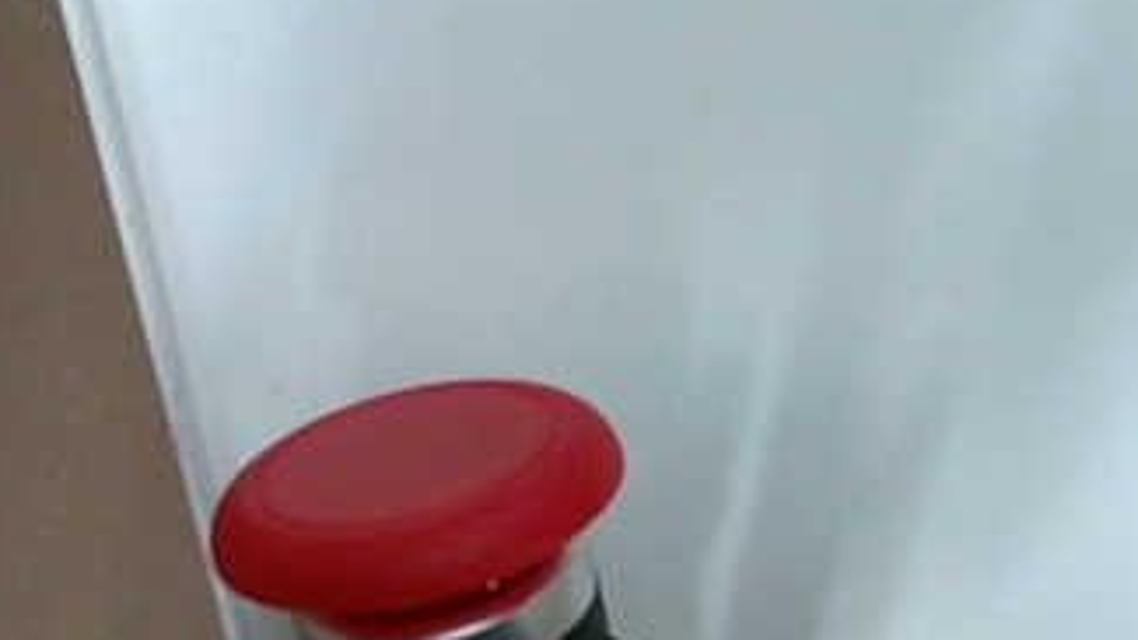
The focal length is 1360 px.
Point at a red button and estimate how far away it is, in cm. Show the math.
Location: (421, 508)
Edge pixels: (224, 576), (619, 444)
Size in the image = √((619 − 224)² + (576 − 444)²) = 416 px
True size ≈ 4.2 cm
Depth = focal length × true size ÷ size in the image = 1360 × 4.2 ÷ 416 = 13.7 cm
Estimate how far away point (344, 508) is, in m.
0.133
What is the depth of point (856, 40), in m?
0.224
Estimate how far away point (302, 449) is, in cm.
14.6
